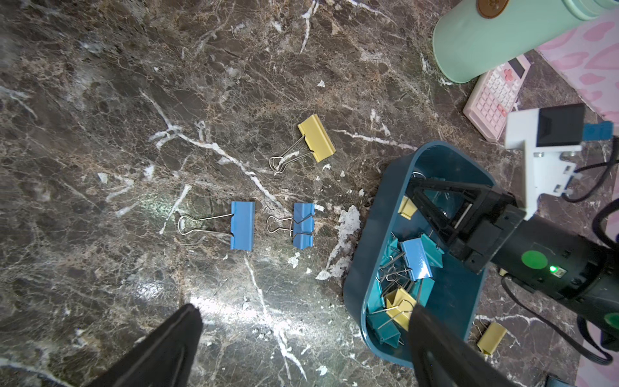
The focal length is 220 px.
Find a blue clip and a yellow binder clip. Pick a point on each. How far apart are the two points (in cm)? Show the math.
Blue clip: at (243, 208), depth ≈ 24.1 cm
Yellow binder clip: at (314, 136), depth ≈ 26.5 cm
Offset in the image plane ≈ 11.4 cm
Depth offset = 26.5 - 24.1 = 2.4 cm
Distance = √(offset in the image plane² + depth offset²) = √(11.4² + 2.4²) = 11.6 cm
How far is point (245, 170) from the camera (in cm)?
25.4
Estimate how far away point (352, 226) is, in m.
0.297
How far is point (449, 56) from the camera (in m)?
0.327
